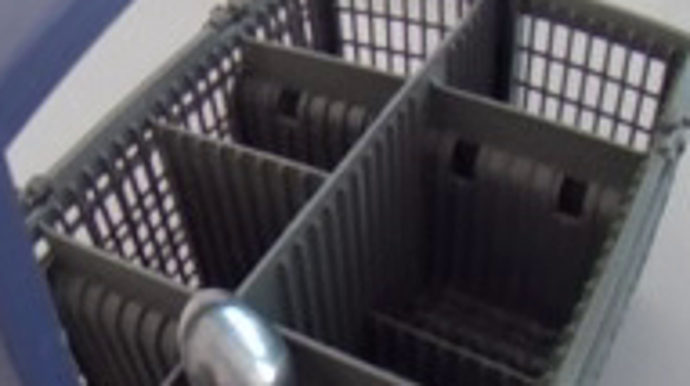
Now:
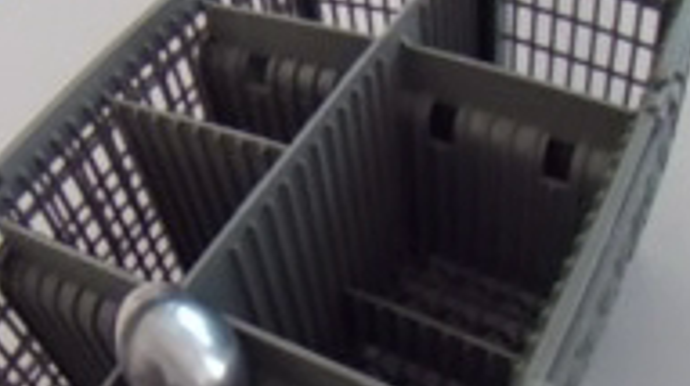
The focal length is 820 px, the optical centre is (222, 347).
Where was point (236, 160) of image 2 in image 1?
[275, 185]
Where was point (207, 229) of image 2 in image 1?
[243, 249]
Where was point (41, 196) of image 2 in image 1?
[86, 210]
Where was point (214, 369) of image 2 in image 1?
[265, 373]
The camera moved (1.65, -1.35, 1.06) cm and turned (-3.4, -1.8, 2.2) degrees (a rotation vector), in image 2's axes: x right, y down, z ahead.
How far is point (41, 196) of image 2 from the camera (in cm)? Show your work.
In image 1: (86, 210)
Lens distortion: small
Without the rotation = (86, 210) rotated by (3.4, 1.8, -2.2) degrees = (105, 165)
Shift in x = 105 − 41 = 64 px
Pixels from centre = 105 − 222 = -117 px
Depth = (focal length × move right − pixels from centre × move ahead) ÷ shift = (820 × 1.65 − (-117) × 1.06) ÷ 64 = (1353 − (-124.02)) ÷ 64 = 1477.02 ÷ 64 = 23.1 cm
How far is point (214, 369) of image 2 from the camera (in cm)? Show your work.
In image 1: (265, 373)
Lens distortion: small
Without the rotation = (265, 373) rotated by (3.4, 1.8, -2.2) degrees = (291, 322)
Shift in x = 291 − 214 = 77 px
Pixels from centre = 291 − 222 = 69 px
Depth = (focal length × move right − pixels from centre × move ahead) ÷ shift = (820 × 1.65 − 69 × 1.06) ÷ 77 = (1353 − 73.14) ÷ 77 = 1279.86 ÷ 77 = 16.6 cm
